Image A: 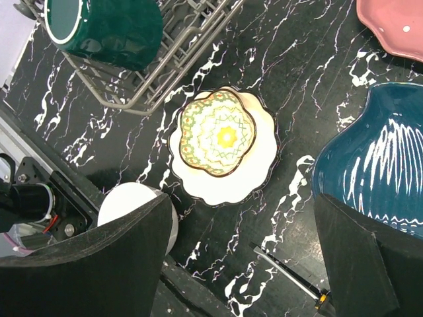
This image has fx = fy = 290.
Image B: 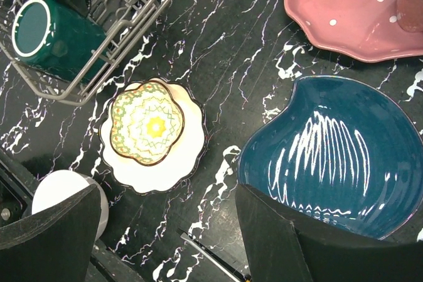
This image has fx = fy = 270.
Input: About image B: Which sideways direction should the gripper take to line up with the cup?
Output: left
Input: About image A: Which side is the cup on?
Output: left
